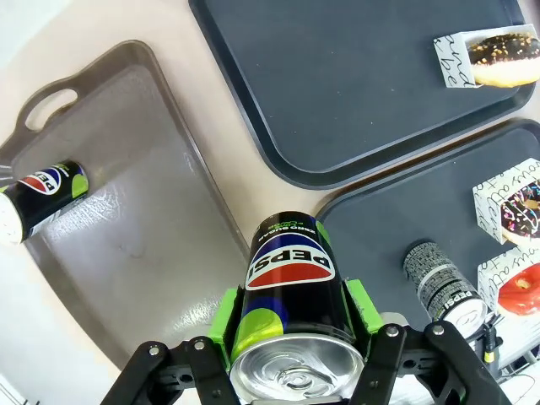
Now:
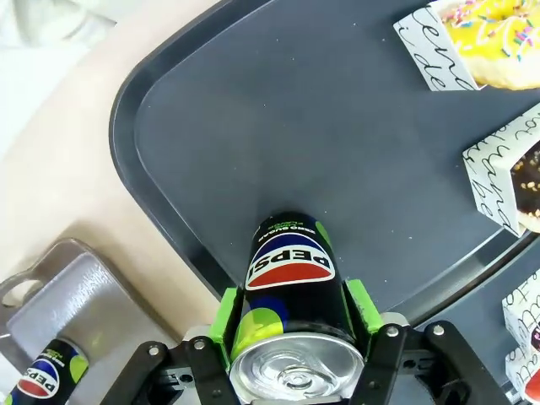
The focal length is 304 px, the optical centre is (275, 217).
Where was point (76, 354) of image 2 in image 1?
[80, 174]
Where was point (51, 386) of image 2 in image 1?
[51, 186]
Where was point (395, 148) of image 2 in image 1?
[385, 24]
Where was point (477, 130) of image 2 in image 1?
[446, 29]
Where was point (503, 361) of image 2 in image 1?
[475, 270]
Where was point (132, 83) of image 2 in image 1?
out of view
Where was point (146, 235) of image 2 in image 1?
[191, 53]
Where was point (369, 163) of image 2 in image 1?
[366, 28]
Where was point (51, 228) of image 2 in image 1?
[109, 46]
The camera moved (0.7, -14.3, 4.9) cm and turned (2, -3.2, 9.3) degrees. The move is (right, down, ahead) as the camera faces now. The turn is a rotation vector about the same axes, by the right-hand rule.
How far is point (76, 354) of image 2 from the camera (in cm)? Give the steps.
In image 1: (80, 174)
Lens distortion: too large to triangulate
Depth by eye ≈ 24.2 cm
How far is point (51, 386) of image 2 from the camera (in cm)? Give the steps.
In image 1: (51, 186)
Lens distortion: too large to triangulate
Depth by eye ≈ 19.3 cm
